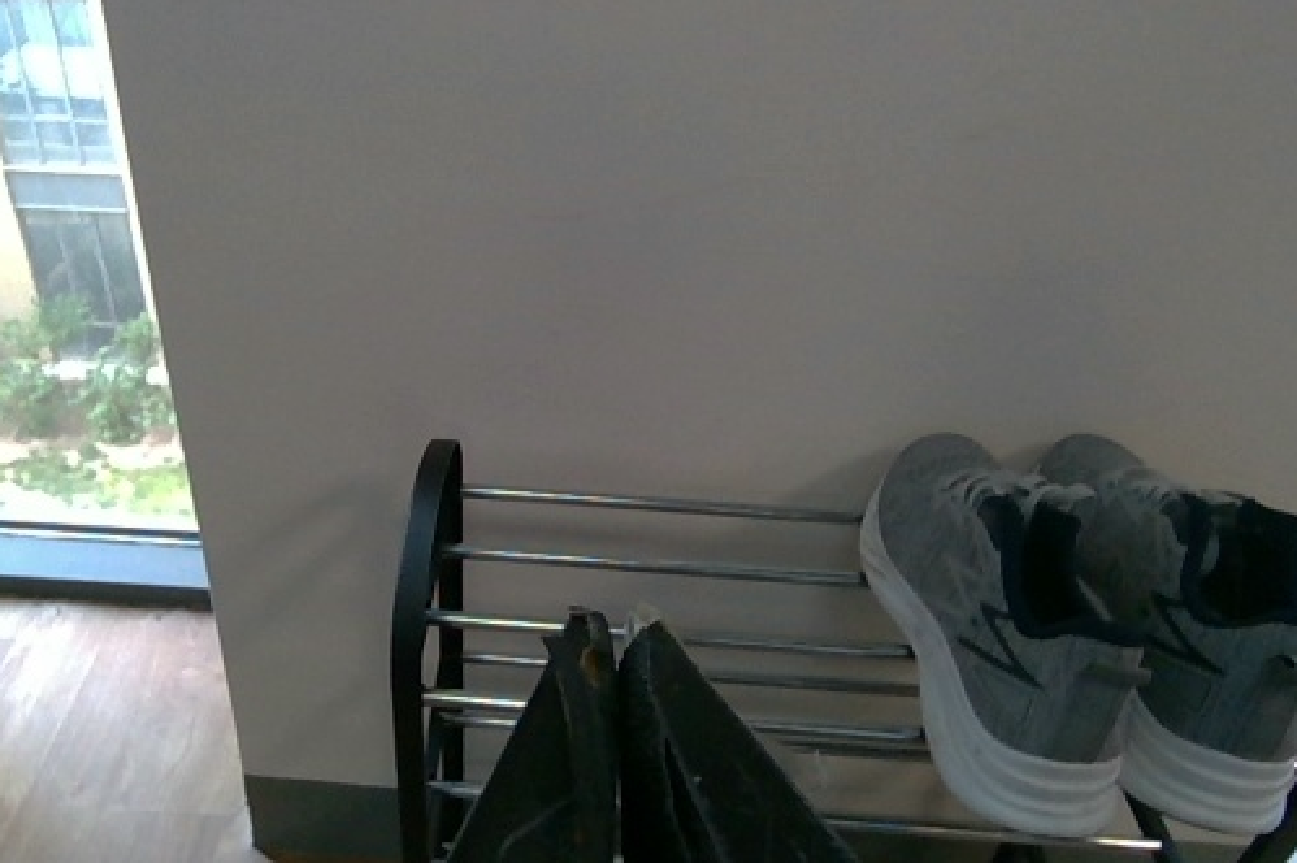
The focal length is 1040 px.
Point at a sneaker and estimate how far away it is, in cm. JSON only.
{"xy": [1030, 671], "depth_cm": 43.9}
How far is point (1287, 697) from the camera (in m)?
0.433
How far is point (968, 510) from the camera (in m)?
0.522
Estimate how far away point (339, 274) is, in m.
0.621
